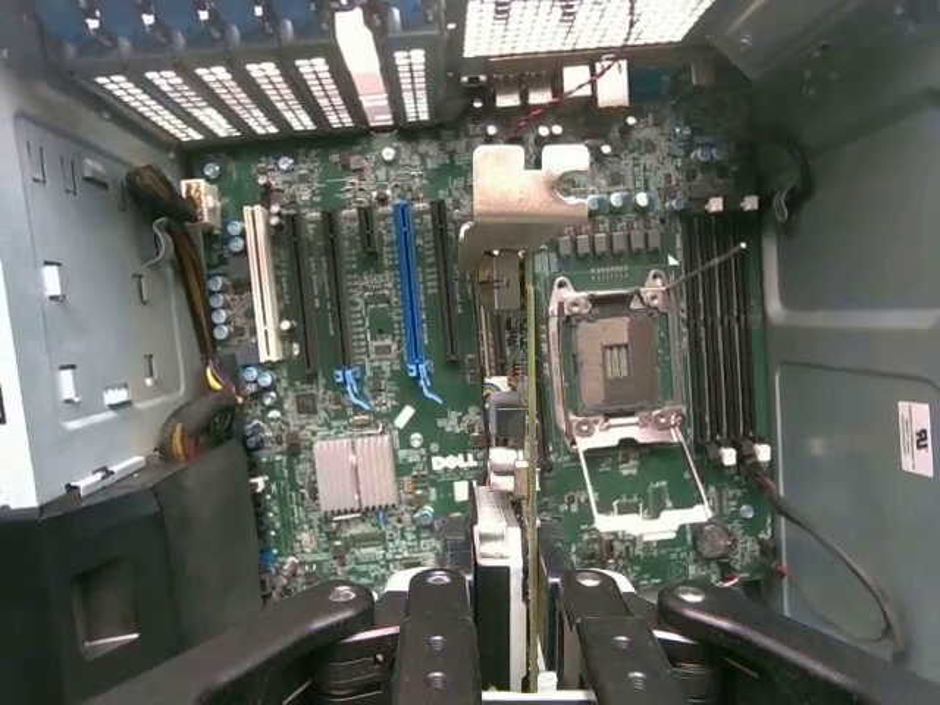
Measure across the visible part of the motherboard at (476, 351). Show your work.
True size ≈ 30.7 cm
Endpoints: (239, 379), (762, 318)
Size in the image = √((762 - 239)² + (379 - 318)²) = 527 px
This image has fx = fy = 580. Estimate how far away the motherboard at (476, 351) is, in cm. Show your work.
Distance from the camera = focal length · true size / size in the image = 580 · 30.7 / 527 = 33.8 cm
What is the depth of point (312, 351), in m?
0.328
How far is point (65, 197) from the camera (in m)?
0.224
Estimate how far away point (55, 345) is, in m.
0.210
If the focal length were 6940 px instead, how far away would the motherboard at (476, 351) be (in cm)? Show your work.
Distance from the camera = focal length · true size / size in the image = 6940 · 30.7 / 527 = 404.3 cm
